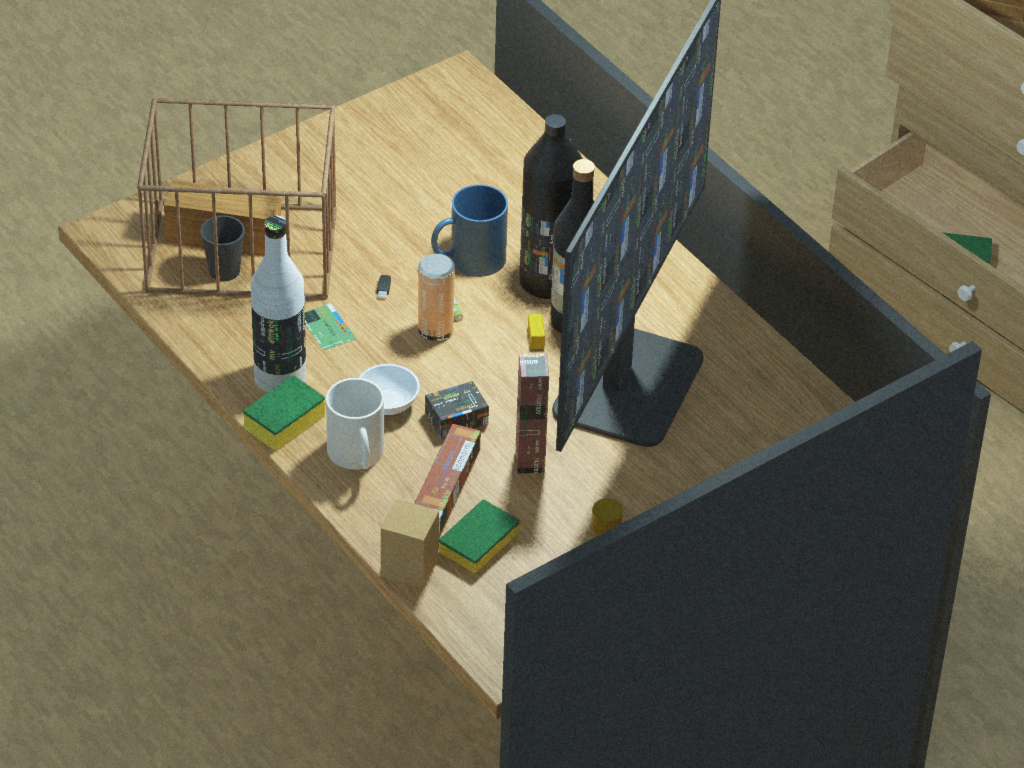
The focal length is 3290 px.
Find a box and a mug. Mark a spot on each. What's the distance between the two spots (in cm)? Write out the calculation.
Box: at (456, 408), depth ≈ 471.4 cm
Mug: at (355, 423), depth ≈ 460.9 cm
Offset across the image ≈ 14.1 cm
Depth offset = 471.4 − 460.9 = 10.5 cm
Straight-line distance = √(offset across the image² + depth offset²) = √(14.1² + 10.5²) = 17.6 cm
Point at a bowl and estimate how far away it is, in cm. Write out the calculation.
Position in the image: (394, 386)
Edge pixels: (380, 365), (408, 407)
Apparent span = √((408 − 380)² + (407 − 365)²) = 50 px
True span ≈ 7.6 cm
Distance from the camera = focal length × true span ÷ apparent span = 3290 × 7.6 ÷ 50 = 500.1 cm
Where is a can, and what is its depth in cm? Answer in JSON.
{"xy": [436, 297], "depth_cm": 479.7}
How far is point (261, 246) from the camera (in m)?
4.975
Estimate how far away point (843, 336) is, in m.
4.874
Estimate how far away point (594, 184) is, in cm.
512.3
